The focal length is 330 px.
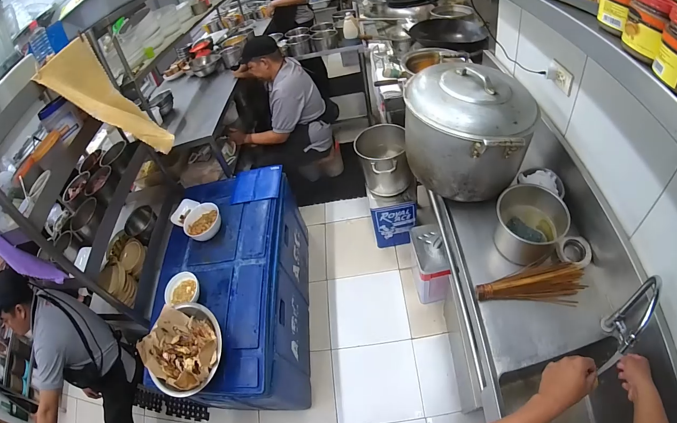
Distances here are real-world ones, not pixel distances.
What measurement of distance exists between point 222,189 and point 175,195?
11.56 inches

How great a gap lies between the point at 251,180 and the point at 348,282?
69.8 centimetres

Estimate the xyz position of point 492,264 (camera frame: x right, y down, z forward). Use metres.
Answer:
(0.406, 0.140, 0.797)

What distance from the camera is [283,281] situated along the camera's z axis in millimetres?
1282

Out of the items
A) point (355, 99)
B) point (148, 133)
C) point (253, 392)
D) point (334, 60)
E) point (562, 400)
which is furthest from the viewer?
point (334, 60)

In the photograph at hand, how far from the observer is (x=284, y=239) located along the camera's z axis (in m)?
1.383

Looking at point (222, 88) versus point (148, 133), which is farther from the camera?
point (222, 88)

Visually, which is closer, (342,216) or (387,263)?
(387,263)

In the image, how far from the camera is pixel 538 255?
693 millimetres

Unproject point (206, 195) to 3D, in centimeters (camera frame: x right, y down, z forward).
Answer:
(-64.9, -7.9, 152.2)

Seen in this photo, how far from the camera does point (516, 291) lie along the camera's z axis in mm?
659

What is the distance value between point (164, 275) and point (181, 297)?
212mm

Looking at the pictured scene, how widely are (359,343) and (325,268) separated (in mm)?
453

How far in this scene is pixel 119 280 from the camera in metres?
1.049

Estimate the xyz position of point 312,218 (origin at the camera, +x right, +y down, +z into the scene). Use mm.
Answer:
(-158, 42, 1971)

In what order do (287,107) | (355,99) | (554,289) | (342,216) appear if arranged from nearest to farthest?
(554,289) < (287,107) < (342,216) < (355,99)

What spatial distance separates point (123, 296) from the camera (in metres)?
1.077

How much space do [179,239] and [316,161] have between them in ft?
2.858

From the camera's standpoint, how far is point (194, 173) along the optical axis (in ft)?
5.186

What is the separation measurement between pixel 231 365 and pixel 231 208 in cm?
68.8

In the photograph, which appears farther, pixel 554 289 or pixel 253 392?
pixel 253 392

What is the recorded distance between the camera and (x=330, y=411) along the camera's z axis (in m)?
1.262

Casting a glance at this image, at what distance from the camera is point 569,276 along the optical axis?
0.626 m
